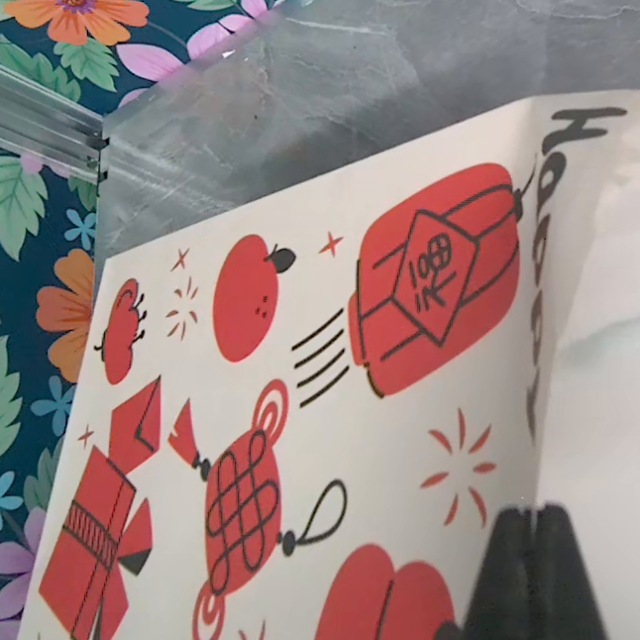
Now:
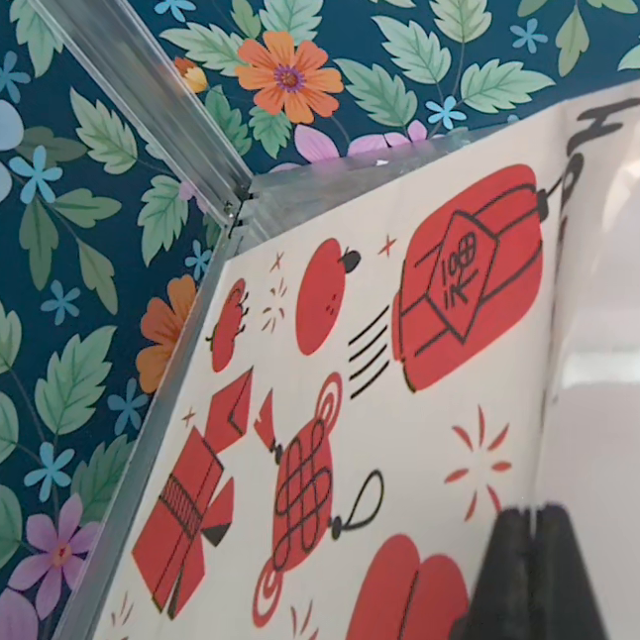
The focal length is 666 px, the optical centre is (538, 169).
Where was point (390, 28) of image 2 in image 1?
out of view
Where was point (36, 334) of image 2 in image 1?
out of view
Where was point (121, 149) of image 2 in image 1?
out of view
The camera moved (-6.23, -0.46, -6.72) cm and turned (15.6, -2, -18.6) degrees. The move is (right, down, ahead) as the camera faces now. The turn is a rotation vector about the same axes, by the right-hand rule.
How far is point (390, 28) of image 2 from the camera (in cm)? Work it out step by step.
Match in image 1: out of view, so can't triangulate
Depth ≈ 52.5 cm
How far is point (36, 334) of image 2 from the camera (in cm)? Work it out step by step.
Match in image 1: out of view, so can't triangulate
Depth ≈ 44.4 cm
